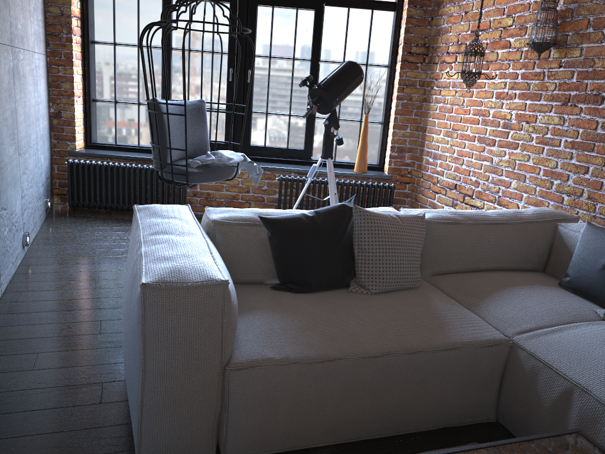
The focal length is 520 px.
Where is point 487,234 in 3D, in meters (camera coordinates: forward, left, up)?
(2.71, -0.96, -0.02)

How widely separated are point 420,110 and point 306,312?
3255 mm

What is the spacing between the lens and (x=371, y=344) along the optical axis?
187 centimetres

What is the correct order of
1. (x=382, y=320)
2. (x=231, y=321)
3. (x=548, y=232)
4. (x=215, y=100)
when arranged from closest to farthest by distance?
(x=231, y=321) < (x=382, y=320) < (x=548, y=232) < (x=215, y=100)

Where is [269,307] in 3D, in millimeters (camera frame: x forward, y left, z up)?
(2050, 131, -302)

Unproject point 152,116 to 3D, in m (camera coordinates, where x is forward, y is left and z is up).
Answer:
(3.31, 0.95, 0.72)

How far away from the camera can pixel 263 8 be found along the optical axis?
3971 cm

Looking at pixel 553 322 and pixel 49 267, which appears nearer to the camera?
pixel 553 322

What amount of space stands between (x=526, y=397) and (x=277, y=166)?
11.1 feet

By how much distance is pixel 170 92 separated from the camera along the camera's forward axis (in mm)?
4958

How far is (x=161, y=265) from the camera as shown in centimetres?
165

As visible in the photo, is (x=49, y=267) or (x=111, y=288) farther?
(x=49, y=267)

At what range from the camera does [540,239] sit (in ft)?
9.21

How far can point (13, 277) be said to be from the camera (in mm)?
3157

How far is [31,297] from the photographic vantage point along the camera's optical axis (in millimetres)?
2907

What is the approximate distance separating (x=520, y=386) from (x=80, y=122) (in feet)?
14.5

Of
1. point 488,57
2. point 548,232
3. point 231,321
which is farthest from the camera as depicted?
point 488,57

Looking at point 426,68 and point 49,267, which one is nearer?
point 49,267

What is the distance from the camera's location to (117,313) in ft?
9.18

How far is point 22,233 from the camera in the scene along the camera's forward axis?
3.47 metres

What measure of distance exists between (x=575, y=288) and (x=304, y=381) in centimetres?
145

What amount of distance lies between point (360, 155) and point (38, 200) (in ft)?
9.05

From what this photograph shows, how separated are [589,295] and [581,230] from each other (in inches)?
19.6
